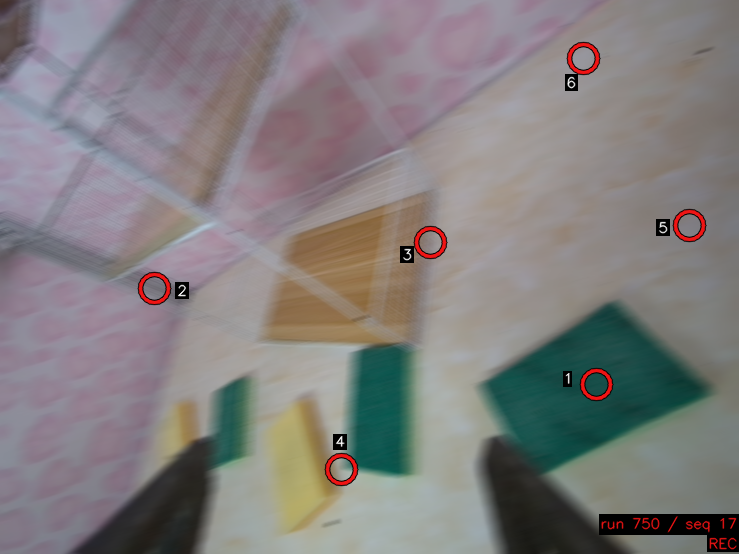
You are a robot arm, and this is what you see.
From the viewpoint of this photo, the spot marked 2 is 32.8 in away.
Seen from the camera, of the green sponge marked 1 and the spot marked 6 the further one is the spot marked 6.
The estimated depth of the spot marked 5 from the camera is 9.8 in.
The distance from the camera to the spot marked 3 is 15.1 in.
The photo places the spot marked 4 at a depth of 13.5 in.
